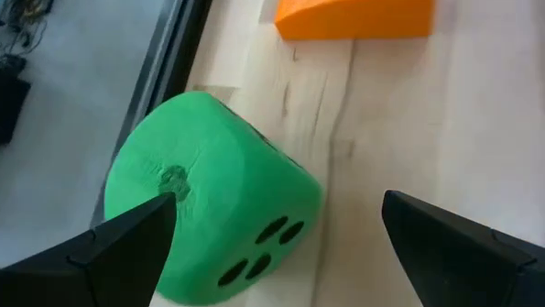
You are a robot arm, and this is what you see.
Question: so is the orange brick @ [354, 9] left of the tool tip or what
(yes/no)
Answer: no

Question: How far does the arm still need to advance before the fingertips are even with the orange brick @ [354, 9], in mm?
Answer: 82 millimetres

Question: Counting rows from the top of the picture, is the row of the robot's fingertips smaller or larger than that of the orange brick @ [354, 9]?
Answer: larger

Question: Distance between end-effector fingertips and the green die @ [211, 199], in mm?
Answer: 26 millimetres

